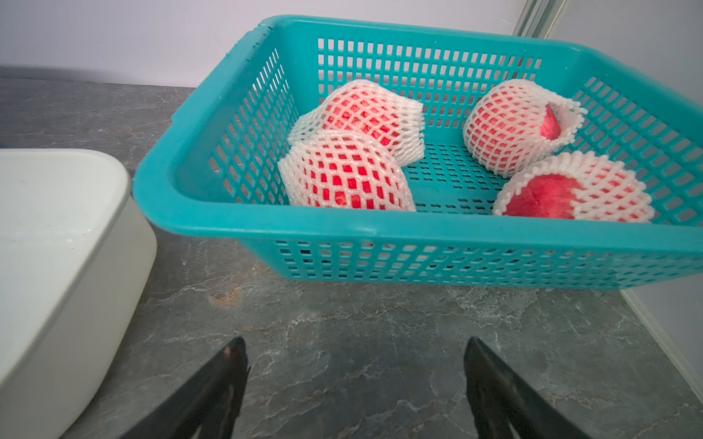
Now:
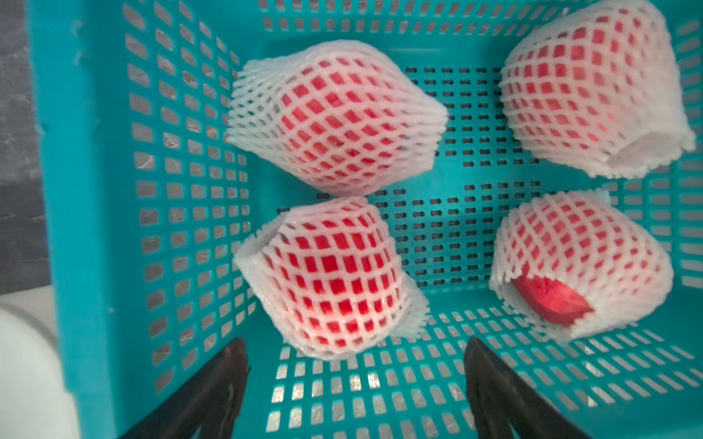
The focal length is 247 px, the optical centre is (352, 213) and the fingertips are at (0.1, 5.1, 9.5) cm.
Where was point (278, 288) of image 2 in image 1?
[303, 172]
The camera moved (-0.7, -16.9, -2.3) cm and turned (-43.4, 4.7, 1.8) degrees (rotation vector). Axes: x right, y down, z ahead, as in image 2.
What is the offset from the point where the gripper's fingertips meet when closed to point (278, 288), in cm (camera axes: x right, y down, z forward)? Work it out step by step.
In image 1: (303, 172)
Lens distortion: small
Without the rotation = (303, 172) rotated by (43.4, -4.7, -1.8) degrees = (235, -116)
Shift in y = -116 − 288 = -404 px
Pixels from centre = -116 − 213 = -329 px
Depth = (focal length × move down − pixels from centre × move ahead) ÷ shift = (247 × (-16.9) − (-329) × (-2.3)) ÷ (-404) = (-4174.3 − 756.7) ÷ (-404) = -4931 ÷ (-404) = 12.2 cm
Right of the camera ≈ -3.7 cm
Down from the camera ≈ 3.5 cm
From the fingertips = (right, down, depth) − fingertips = (-3.7, 3.5, 12.2) − (0.1, 5.1, 9.5) = (-3.8, -1.6, 2.7) cm
Is that point where the fingertips would close? no
